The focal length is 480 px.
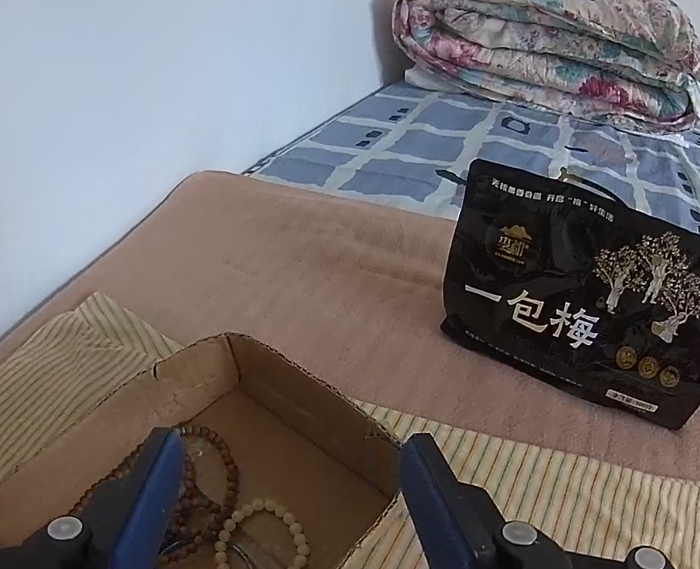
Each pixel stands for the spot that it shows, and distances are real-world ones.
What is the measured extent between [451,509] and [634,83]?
3.541 feet

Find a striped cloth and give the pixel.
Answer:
[694,517]

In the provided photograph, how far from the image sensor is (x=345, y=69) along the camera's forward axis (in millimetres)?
930

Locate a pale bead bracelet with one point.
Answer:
(263, 544)

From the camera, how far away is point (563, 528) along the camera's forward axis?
257 mm

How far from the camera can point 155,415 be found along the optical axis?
297 mm

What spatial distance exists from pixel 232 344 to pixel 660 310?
0.312 m

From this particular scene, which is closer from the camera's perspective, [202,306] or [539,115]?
[202,306]

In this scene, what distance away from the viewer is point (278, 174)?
0.695 metres

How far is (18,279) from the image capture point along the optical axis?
0.419 metres

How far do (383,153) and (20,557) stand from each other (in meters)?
0.746

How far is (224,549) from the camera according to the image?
0.809 feet

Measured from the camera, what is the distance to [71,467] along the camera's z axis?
0.821ft

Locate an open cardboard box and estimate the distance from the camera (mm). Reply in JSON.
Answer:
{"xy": [205, 379], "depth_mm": 322}

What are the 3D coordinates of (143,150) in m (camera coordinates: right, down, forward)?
(-0.252, -0.172, 0.537)

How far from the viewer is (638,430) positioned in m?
0.316

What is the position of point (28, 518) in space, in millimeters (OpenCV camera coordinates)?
(-203, 151, 227)

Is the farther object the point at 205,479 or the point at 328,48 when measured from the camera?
the point at 328,48

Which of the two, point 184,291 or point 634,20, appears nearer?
point 184,291

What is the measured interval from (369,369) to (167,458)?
0.281 meters
